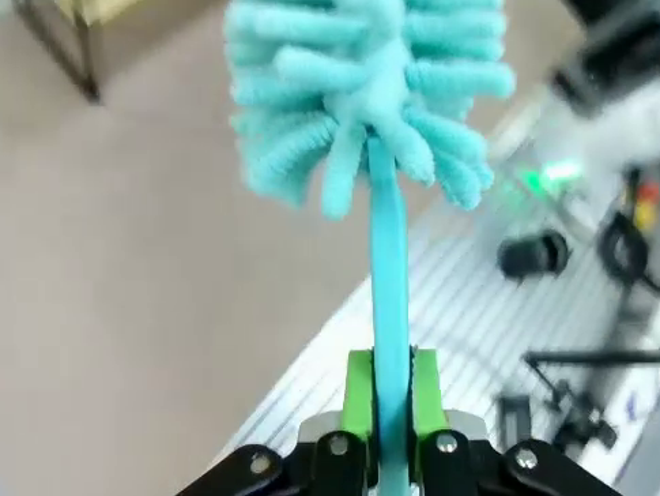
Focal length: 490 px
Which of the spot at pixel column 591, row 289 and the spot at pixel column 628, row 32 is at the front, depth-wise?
Should be the spot at pixel column 591, row 289.
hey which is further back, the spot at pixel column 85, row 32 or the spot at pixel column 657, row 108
Looks like the spot at pixel column 657, row 108.
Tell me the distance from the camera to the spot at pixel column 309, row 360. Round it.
The camera is 28 in from the spot at pixel column 309, row 360.
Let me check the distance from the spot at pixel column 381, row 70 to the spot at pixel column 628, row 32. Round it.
Best guess: 100 in.
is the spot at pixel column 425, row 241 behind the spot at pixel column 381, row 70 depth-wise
yes
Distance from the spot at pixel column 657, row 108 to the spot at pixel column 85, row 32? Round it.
~29 in
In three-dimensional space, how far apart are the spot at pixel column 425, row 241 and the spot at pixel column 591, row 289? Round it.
16 in or so.
